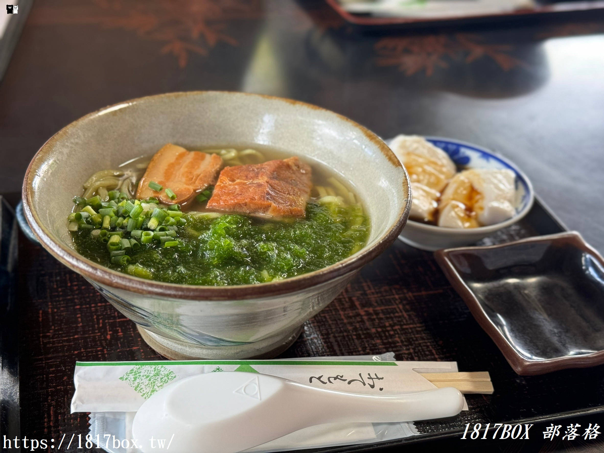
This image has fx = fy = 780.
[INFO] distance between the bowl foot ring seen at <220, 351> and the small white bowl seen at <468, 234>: 19 centimeters
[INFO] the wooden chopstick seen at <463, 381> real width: 1 centimeter
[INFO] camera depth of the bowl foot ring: 40 centimeters
